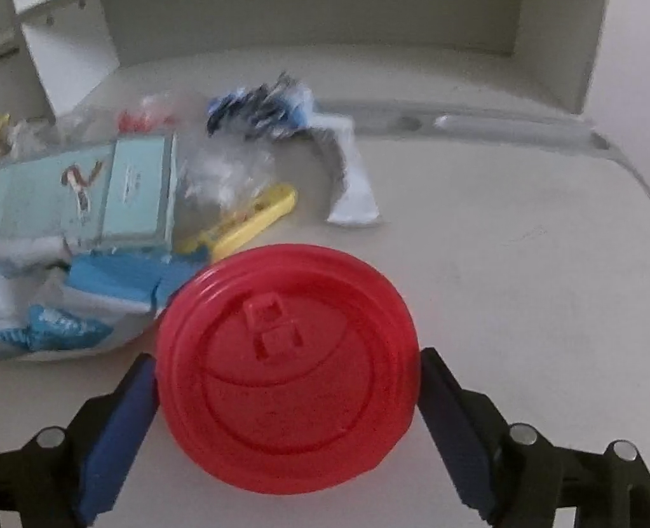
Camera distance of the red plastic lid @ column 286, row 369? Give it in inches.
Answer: About 4.3in.
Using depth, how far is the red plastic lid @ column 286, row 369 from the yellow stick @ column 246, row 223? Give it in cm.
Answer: About 8.5cm.
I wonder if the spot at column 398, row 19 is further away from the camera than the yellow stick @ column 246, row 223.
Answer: Yes.
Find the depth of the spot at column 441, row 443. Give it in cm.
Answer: About 9.4cm.
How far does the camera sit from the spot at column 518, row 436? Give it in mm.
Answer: About 74mm.
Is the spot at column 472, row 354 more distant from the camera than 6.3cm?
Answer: Yes.
